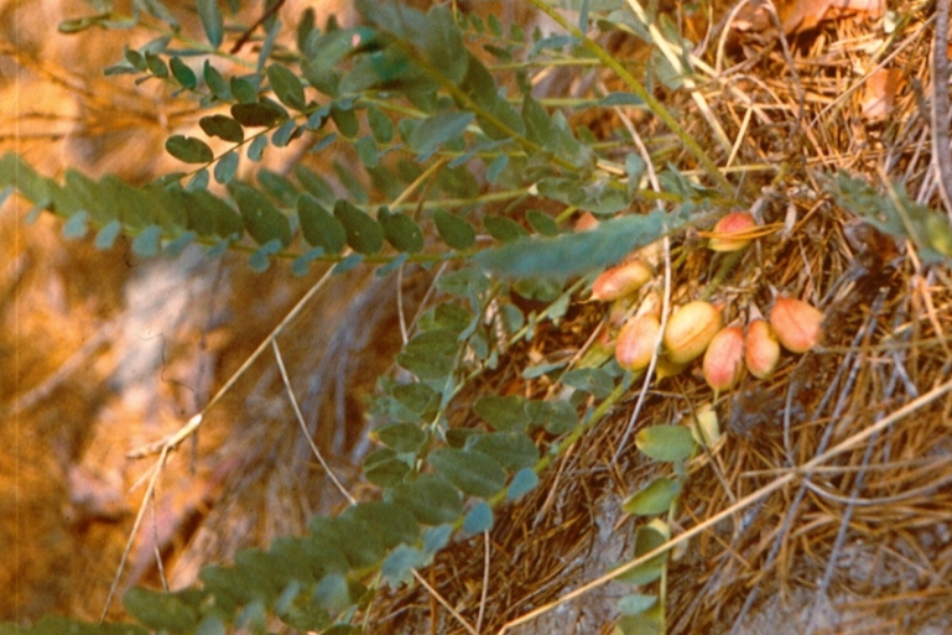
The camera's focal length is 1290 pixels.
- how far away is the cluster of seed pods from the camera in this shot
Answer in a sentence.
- The camera's distance to the cluster of seed pods comes out to 39.1 centimetres.
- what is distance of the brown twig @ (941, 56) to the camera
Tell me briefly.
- The depth of the brown twig @ (941, 56) is 38.1 centimetres.
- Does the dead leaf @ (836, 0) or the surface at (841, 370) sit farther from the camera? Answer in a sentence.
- Given the dead leaf @ (836, 0) and the surface at (841, 370), the farther one from the lens is the dead leaf @ (836, 0).
